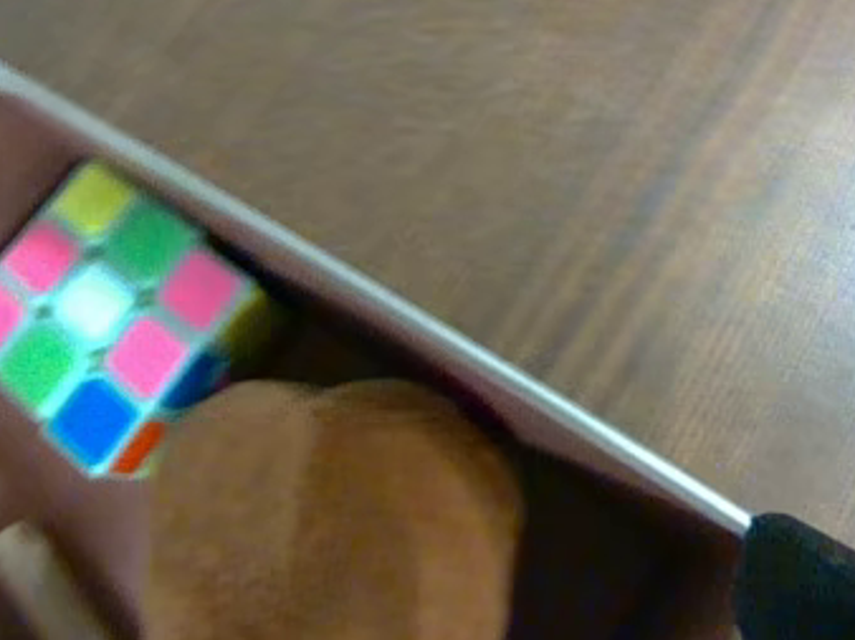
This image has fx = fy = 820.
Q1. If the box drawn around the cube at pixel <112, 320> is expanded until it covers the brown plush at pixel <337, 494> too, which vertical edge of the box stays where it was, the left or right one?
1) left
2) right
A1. 1) left

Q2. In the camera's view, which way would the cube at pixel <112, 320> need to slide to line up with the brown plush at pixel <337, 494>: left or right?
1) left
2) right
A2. 2) right

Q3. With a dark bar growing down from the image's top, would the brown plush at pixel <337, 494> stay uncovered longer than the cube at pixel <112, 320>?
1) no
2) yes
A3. 2) yes

